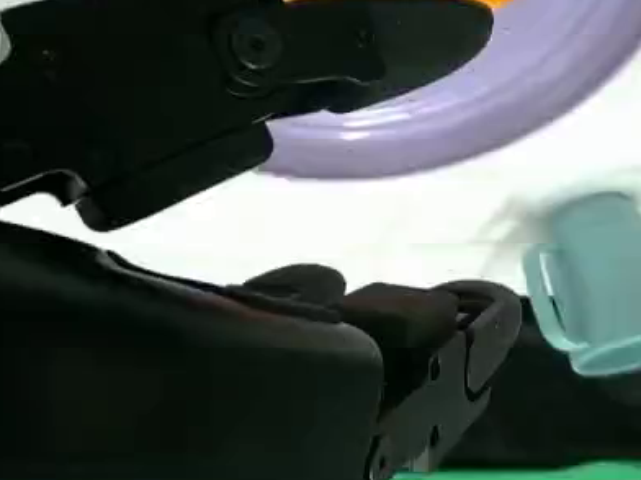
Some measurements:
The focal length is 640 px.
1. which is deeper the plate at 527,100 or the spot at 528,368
spot at 528,368
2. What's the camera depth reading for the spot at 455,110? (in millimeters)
280
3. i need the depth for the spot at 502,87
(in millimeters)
267
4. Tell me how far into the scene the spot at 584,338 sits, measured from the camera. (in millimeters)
364
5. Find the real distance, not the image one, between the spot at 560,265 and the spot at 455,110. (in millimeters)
158
